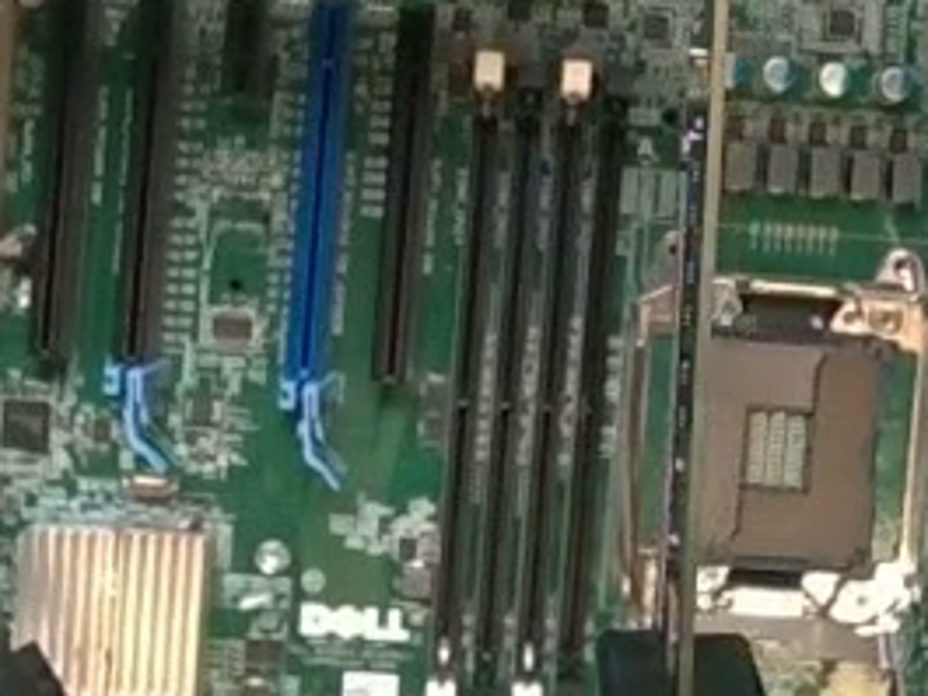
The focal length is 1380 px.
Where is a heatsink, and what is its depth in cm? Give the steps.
Pixel: (103, 596)
Edges: (15, 618), (200, 624)
Span in the image = sqrt((200 - 15)**2 + (624 - 618)**2) = 185 px
True span ~ 4.3 cm
Distance = focal length * true span / span in the image = 1380 * 4.3 / 185 = 32.1 cm
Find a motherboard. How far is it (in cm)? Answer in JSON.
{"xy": [292, 162], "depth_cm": 33.6}
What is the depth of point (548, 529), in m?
0.337
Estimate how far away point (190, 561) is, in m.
0.330
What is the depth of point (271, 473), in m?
0.336
